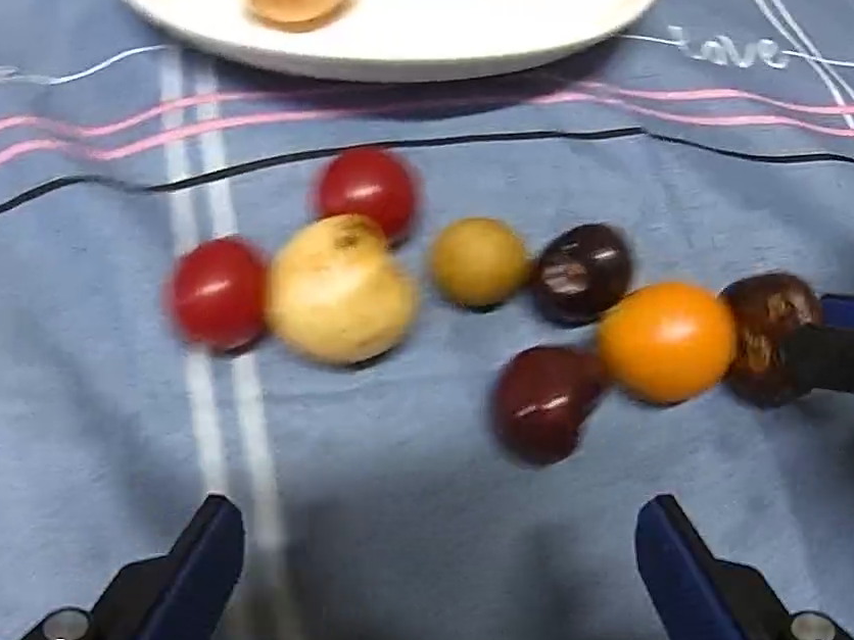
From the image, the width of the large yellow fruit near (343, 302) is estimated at 36 mm.
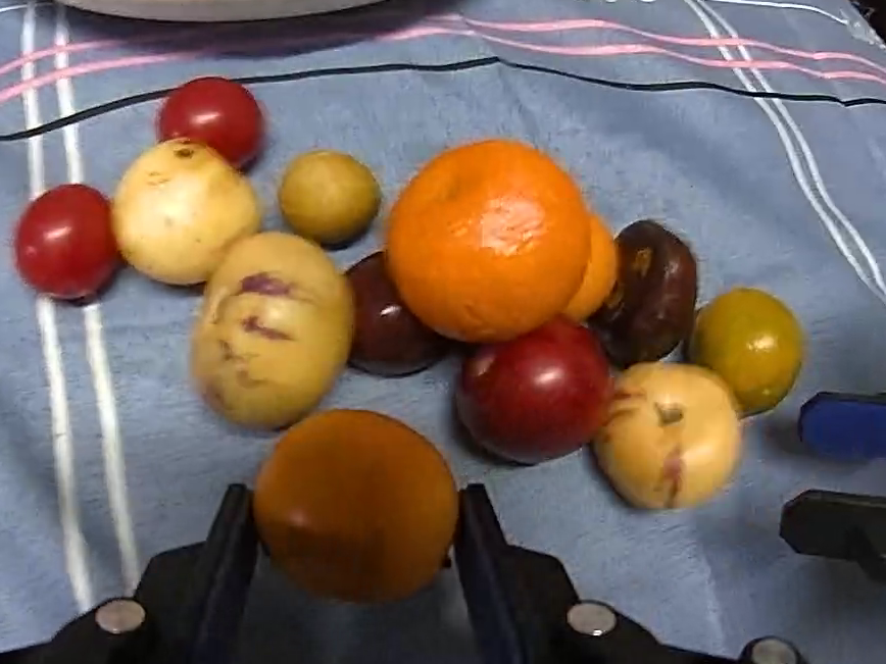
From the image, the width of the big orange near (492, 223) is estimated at 45 mm.
